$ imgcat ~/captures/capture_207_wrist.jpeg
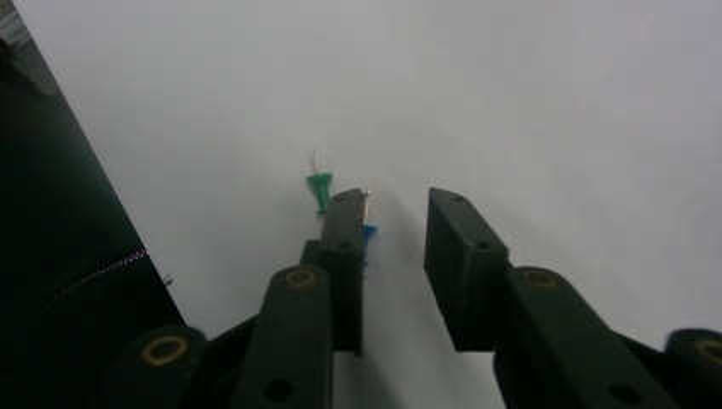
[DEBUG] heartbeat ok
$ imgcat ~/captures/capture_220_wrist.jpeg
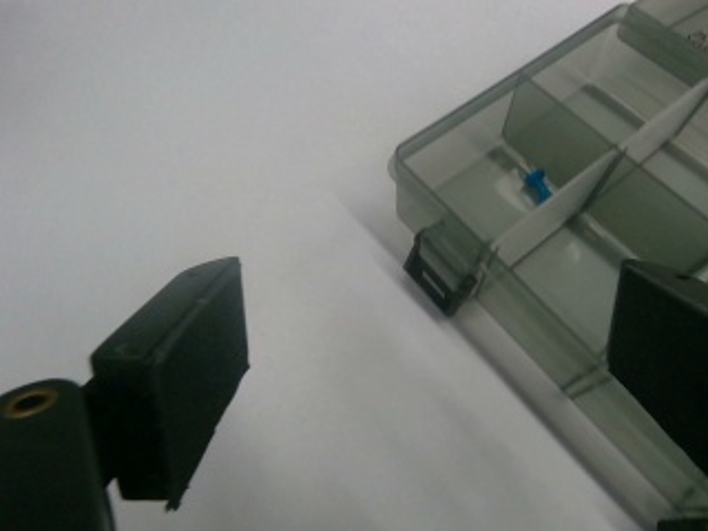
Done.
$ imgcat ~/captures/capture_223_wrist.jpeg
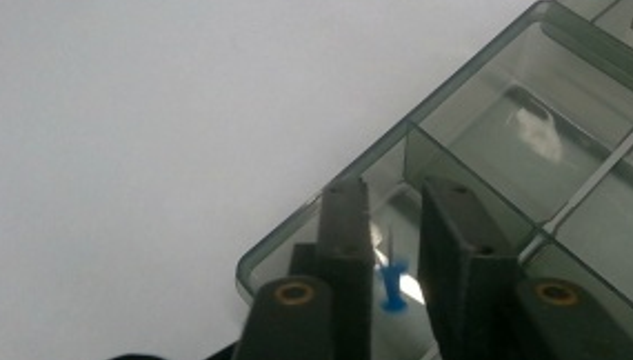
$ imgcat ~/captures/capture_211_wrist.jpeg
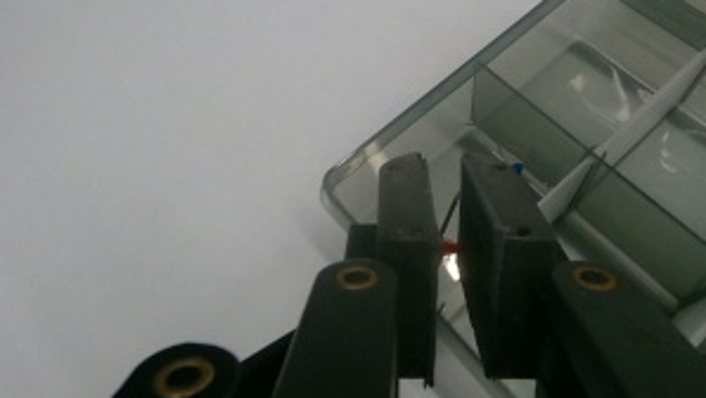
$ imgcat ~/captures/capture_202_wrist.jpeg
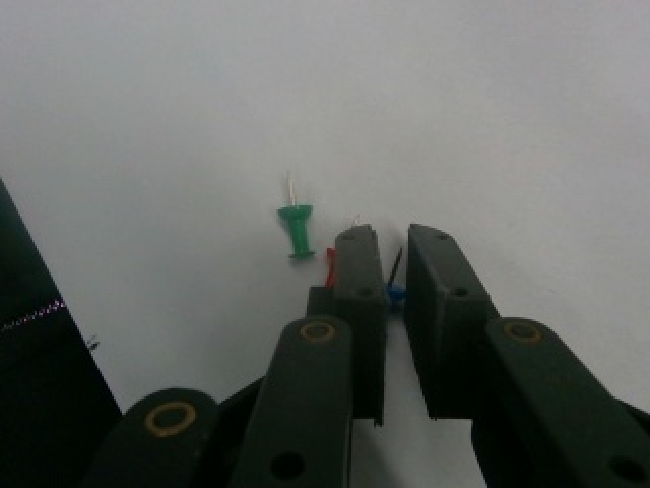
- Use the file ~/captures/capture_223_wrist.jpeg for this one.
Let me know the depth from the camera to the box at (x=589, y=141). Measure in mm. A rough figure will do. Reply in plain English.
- Roughly 171 millimeters.
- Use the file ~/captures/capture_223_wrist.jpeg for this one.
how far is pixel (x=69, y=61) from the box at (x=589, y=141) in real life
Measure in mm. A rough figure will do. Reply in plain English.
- About 216 millimeters, straight-line.
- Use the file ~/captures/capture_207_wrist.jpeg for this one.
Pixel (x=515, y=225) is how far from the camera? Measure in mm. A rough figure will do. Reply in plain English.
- The camera is 123 millimeters from pixel (x=515, y=225).
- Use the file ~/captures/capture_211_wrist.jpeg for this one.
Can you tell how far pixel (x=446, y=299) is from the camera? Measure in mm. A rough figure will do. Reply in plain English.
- Its depth is about 171 millimeters.
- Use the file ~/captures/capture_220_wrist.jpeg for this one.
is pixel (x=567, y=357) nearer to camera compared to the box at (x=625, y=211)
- yep
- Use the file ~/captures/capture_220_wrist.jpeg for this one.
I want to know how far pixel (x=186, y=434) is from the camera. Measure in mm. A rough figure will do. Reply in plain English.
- Estimated at 74 millimeters.
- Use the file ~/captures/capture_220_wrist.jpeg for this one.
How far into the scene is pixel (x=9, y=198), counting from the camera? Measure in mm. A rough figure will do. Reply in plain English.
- Roughly 219 millimeters.
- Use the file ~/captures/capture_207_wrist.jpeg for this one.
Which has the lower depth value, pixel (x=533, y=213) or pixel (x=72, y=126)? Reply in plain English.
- The nearer one is pixel (x=533, y=213).
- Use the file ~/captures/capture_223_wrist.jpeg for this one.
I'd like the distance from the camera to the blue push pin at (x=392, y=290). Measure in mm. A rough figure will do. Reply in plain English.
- Maybe 155 millimeters.
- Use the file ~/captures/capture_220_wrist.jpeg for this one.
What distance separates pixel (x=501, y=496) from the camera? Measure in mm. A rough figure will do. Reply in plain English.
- 154 millimeters.
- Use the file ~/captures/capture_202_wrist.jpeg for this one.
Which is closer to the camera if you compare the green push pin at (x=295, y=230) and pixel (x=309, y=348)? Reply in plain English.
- It looks like pixel (x=309, y=348) is nearer.
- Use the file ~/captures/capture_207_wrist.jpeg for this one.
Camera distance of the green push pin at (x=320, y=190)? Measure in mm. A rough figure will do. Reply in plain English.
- 127 millimeters or so.
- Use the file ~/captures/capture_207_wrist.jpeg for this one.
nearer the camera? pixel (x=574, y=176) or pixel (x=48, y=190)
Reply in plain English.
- Closer: pixel (x=574, y=176)
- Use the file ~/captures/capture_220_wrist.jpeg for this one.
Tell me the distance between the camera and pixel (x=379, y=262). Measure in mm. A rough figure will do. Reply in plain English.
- The depth is 195 millimeters.
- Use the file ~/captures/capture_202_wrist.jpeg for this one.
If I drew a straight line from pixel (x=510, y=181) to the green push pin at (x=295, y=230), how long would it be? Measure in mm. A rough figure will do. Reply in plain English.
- I'd say 57 millimeters.
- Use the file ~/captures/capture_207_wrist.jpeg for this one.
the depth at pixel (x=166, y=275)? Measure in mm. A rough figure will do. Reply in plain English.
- 131 millimeters, roughly.
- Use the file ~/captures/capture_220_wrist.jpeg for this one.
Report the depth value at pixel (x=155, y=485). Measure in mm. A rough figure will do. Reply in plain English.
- Somewhere near 70 millimeters.
